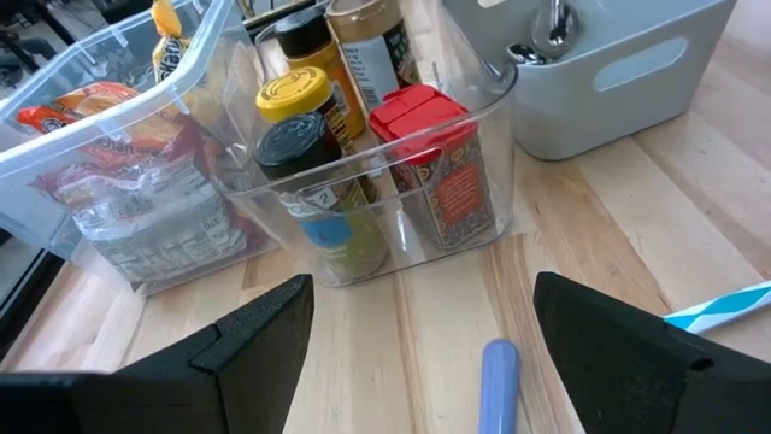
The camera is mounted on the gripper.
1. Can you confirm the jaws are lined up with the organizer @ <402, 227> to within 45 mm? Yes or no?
Yes
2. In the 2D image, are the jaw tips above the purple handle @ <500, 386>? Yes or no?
Yes
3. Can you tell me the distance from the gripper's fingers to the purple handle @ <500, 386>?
106 mm
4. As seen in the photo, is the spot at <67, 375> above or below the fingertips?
Below
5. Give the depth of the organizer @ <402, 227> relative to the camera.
237 mm
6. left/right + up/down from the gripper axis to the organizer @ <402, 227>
Left 2 mm, then down 29 mm
